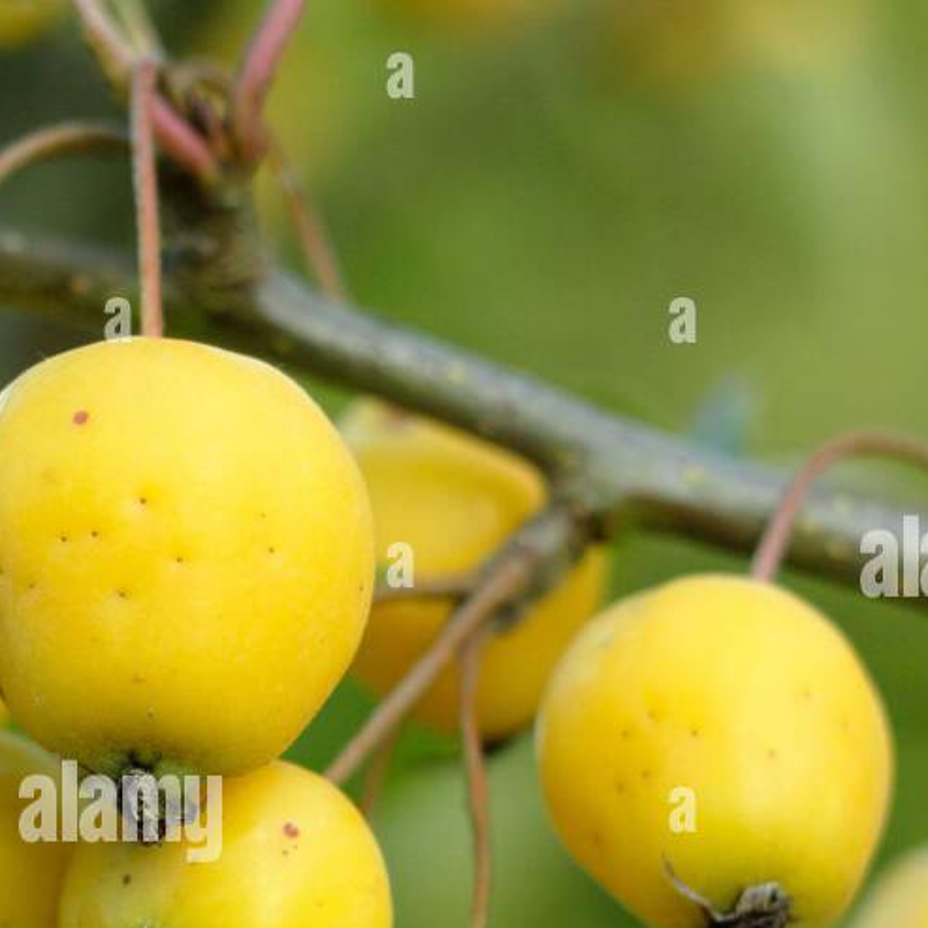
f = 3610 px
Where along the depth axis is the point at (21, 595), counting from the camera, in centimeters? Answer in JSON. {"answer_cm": 19.7}
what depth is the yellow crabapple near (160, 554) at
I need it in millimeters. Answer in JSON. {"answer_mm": 196}
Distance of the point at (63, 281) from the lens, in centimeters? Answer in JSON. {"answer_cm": 22.8}
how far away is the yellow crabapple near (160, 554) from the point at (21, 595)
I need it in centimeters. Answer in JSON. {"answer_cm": 0.8}
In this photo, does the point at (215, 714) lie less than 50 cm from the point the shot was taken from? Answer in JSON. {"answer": true}
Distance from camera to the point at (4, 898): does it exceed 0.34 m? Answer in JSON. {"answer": false}
